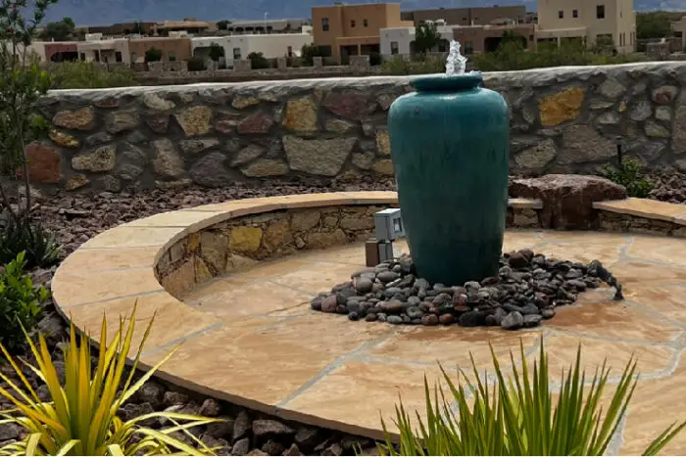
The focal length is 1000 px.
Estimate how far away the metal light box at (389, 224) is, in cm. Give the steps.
Edge pixels: (389, 208), (389, 241)
True size: about 19.2 cm
Apparent size = 241 - 208 = 33 px
Depth = focal length * true size / apparent size = 1000 * 19.2 / 33 = 581.8 cm
